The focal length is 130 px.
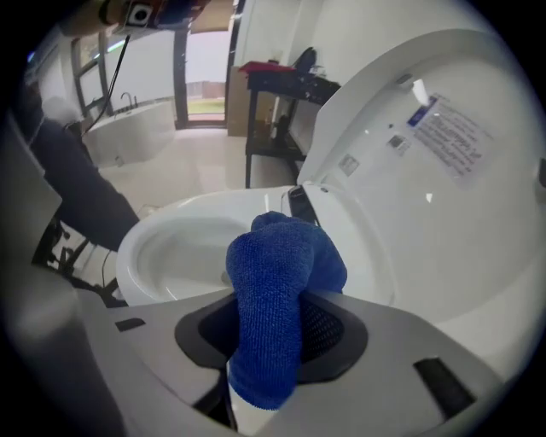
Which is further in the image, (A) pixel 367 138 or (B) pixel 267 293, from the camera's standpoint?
(A) pixel 367 138

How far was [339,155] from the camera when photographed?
1.024ft

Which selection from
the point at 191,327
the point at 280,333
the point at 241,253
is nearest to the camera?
the point at 191,327

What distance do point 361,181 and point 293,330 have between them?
30.4 centimetres

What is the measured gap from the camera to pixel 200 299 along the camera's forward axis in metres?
0.07

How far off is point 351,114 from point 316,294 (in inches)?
16.15

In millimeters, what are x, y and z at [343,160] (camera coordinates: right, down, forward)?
(184, -150, 301)

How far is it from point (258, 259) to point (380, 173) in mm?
286

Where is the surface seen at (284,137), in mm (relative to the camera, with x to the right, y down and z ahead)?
(91, -681, 995)

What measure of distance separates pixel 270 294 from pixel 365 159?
12.85 inches

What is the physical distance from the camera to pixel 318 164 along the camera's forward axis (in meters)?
0.36

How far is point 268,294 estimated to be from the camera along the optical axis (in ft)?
0.24

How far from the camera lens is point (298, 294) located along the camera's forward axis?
0.08 metres

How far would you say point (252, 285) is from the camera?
0.251ft

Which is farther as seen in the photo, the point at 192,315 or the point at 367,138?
the point at 367,138

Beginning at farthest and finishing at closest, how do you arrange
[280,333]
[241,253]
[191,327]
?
[241,253]
[280,333]
[191,327]

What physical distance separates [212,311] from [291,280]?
0.169 ft

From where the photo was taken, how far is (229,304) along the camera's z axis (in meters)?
0.07

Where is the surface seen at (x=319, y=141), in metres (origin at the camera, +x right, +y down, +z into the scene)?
(0.137, -0.230, 0.342)

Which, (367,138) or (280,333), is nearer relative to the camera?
(280,333)

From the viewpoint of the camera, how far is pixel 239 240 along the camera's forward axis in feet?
0.31

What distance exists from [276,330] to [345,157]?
0.37 metres

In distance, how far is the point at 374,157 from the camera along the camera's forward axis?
222 mm
